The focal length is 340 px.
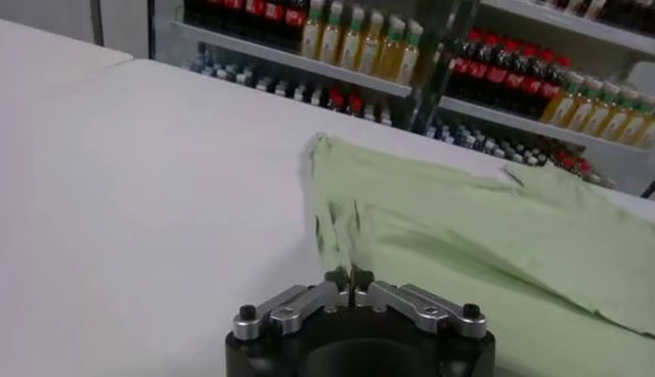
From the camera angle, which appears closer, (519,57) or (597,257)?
(597,257)

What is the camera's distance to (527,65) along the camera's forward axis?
1224 mm

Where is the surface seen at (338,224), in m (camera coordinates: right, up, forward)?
(0.009, -0.036, 0.348)

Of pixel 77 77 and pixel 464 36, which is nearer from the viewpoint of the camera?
pixel 77 77

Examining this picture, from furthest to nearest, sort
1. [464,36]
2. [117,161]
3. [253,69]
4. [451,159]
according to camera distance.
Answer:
1. [253,69]
2. [464,36]
3. [451,159]
4. [117,161]

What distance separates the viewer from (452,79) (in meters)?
1.246

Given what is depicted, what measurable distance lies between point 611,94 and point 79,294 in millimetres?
1647

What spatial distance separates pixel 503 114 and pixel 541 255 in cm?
102.4

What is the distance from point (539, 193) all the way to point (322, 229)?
0.380m

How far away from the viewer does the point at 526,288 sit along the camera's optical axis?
0.345 meters

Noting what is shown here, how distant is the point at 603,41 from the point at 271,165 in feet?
5.706

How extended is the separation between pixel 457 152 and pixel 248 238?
0.416 m

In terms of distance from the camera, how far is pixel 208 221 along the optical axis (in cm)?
31.2

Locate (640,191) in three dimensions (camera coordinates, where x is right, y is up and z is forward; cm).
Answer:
(129.3, -0.4, 138.1)

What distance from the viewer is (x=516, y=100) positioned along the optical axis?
1.283m

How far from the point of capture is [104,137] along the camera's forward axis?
370mm

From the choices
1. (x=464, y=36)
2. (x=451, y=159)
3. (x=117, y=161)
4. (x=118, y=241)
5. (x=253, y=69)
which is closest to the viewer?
(x=118, y=241)

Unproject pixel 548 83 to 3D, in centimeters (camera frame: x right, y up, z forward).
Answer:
(81.5, 39.6, 123.8)

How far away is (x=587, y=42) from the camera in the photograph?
143.7 cm

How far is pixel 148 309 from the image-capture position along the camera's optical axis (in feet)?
0.768

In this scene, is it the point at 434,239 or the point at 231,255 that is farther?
the point at 434,239

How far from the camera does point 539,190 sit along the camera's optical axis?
0.527m

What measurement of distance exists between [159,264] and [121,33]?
2038mm
